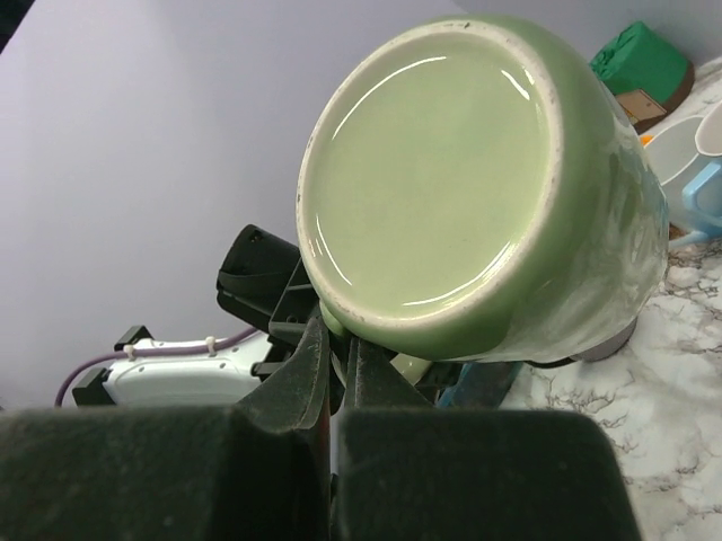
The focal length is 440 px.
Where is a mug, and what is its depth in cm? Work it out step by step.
Position in the image: (670, 160)
Endpoints: (675, 123), (704, 240)
Span in the image = sqrt((704 - 675)^2 + (240 - 123)^2) = 121 px
Real span: about 11.9 cm
Depth = focal length * real span / span in the image = 440 * 11.9 / 121 = 43.3 cm
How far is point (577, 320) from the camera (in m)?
0.109
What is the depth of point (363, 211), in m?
0.113
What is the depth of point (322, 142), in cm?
12.2
